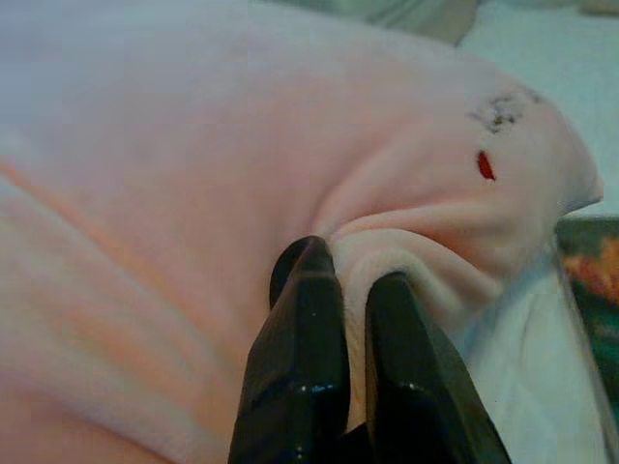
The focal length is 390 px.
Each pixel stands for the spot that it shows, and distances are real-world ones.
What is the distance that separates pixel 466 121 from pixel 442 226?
48 mm

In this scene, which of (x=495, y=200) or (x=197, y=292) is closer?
(x=197, y=292)

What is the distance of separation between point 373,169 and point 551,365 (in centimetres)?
22.9

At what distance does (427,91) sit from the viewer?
0.15 metres

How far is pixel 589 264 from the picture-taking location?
0.32m

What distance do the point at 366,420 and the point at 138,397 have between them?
4.5 cm

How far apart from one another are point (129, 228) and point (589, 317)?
31.7 centimetres

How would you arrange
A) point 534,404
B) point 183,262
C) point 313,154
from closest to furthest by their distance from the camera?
point 183,262 < point 313,154 < point 534,404

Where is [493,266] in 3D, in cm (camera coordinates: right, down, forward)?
(5.8, 1.2, 12.5)

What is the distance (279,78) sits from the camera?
135 millimetres

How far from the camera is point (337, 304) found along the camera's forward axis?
6.9 centimetres

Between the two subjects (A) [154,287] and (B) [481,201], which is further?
(B) [481,201]

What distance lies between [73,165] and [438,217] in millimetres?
103

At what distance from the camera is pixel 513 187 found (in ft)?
0.43

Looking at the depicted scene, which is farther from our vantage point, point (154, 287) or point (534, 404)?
point (534, 404)

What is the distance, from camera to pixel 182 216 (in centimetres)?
10.6

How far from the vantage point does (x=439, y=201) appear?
0.12 m

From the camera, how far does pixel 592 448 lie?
231 mm

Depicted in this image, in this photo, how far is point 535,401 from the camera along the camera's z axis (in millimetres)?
252

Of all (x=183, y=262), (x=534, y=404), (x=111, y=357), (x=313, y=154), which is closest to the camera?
(x=111, y=357)

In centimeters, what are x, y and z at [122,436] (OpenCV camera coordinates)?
(-3.6, 4.0, 7.5)

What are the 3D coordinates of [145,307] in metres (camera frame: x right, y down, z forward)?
(-0.038, 0.018, 0.090)
